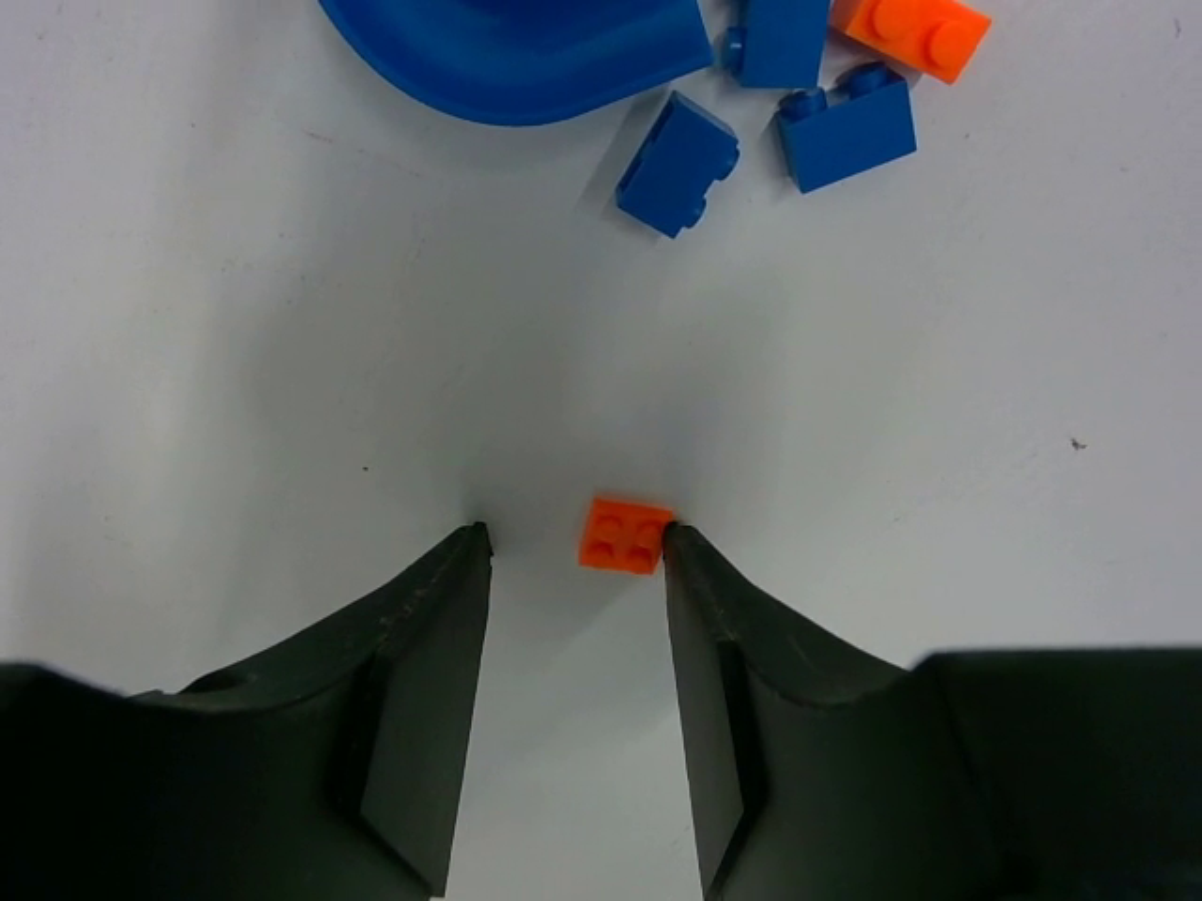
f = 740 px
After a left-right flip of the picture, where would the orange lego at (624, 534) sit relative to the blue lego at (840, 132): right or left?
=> right
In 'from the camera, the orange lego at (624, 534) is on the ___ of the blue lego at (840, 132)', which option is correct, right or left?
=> left
